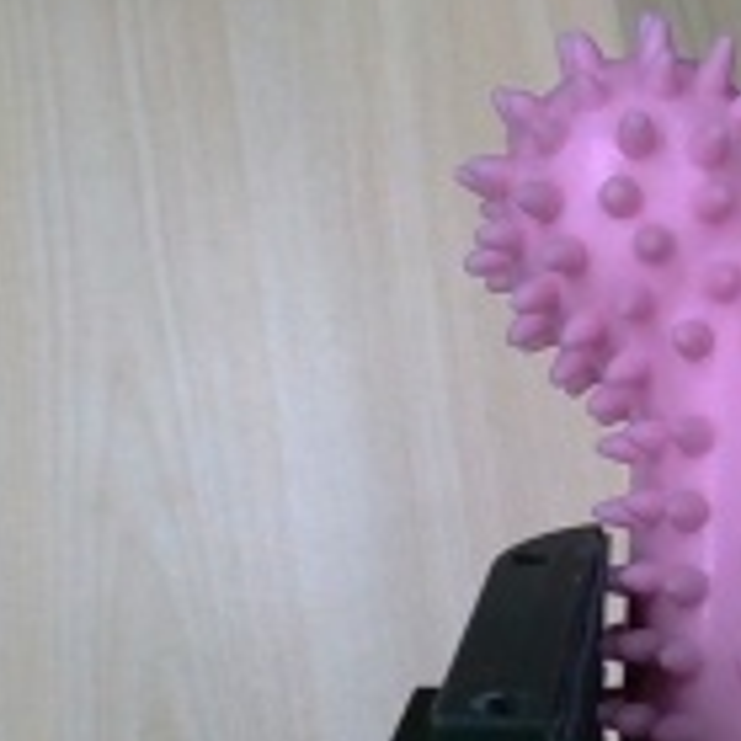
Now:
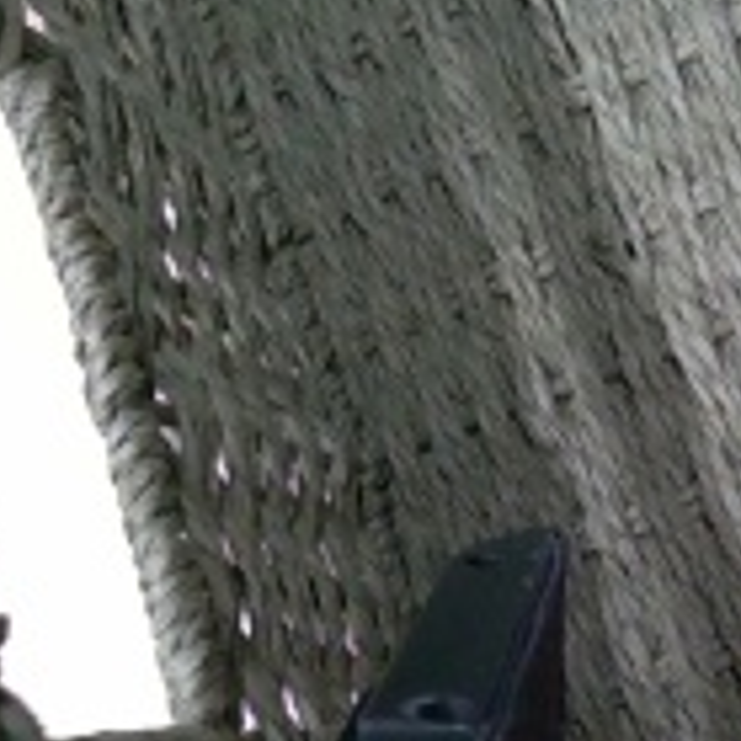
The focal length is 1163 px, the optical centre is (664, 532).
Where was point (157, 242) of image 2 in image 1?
out of view
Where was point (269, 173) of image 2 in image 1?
out of view
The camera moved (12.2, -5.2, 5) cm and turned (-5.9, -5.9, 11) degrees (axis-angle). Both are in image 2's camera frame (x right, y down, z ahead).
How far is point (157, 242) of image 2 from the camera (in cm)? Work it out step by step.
Same point in image 1: out of view, so can't triangulate
Depth ~ 15.6 cm
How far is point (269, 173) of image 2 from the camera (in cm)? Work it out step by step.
Same point in image 1: out of view, so can't triangulate
Depth ~ 20.4 cm
